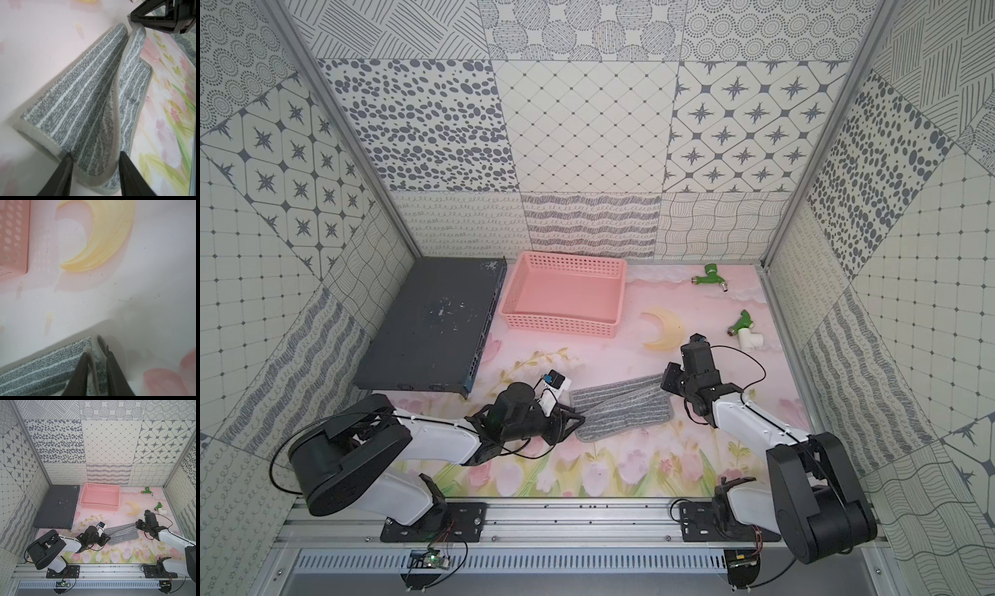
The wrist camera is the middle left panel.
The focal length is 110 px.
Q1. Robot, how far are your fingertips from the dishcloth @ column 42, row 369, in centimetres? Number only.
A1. 10.2

